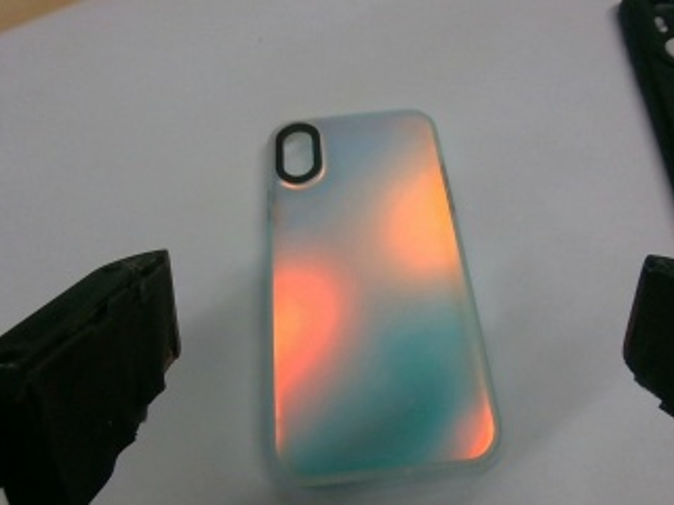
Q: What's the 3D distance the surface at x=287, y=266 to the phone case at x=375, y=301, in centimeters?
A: about 3.5 cm
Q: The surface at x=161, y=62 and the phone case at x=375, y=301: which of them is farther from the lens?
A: the surface at x=161, y=62
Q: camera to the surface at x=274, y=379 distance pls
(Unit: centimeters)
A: about 15.3 cm
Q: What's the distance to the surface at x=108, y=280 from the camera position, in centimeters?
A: about 7.2 cm
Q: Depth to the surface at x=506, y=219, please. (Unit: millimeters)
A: about 184 mm
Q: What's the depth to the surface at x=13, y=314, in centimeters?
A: about 17.7 cm
